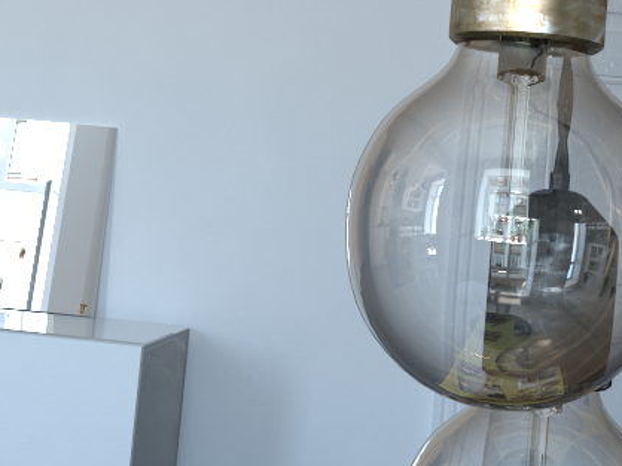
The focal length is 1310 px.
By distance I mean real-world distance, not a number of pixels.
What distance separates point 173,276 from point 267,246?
26 centimetres

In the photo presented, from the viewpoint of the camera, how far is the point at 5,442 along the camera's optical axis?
297 centimetres

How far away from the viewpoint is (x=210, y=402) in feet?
11.5

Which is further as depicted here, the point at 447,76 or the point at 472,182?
the point at 447,76

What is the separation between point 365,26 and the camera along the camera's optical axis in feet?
11.3

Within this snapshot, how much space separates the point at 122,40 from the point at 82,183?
0.40 meters

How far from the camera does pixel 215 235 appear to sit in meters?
3.49

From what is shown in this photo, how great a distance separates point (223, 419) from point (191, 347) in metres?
0.20

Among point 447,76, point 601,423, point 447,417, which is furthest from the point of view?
point 447,417

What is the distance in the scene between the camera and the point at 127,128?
138 inches

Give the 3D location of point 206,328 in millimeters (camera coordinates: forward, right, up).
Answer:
(3496, -276, -248)

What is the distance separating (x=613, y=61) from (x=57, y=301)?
1598mm

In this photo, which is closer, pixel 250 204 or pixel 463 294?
pixel 463 294

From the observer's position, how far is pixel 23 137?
353 centimetres

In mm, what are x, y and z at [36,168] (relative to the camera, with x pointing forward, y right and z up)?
(3523, -738, 173)

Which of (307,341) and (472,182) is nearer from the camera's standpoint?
(472,182)

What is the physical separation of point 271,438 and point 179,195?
0.68 m

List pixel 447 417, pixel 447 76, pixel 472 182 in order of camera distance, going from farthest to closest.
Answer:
pixel 447 417 → pixel 447 76 → pixel 472 182

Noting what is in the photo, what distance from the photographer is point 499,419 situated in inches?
13.8

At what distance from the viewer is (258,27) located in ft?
11.4

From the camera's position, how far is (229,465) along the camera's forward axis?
349 cm

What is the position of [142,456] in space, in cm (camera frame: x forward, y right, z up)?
(827, -104, -136)

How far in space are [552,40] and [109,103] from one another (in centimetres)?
331
